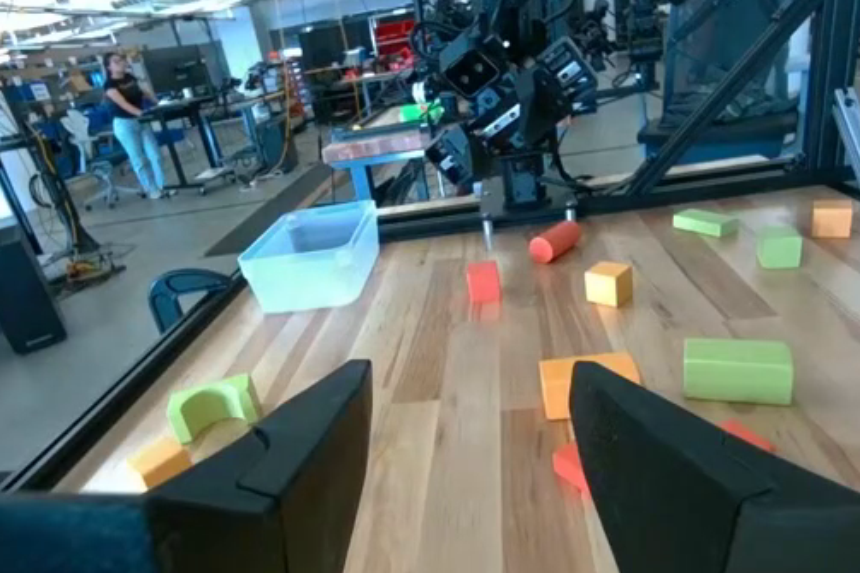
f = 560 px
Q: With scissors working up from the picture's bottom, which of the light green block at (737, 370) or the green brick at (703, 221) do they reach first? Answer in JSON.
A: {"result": "the light green block"}
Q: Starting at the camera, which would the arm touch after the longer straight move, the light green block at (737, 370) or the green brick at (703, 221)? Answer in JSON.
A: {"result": "the green brick"}
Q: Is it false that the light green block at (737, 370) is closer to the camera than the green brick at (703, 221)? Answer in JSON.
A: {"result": "no"}
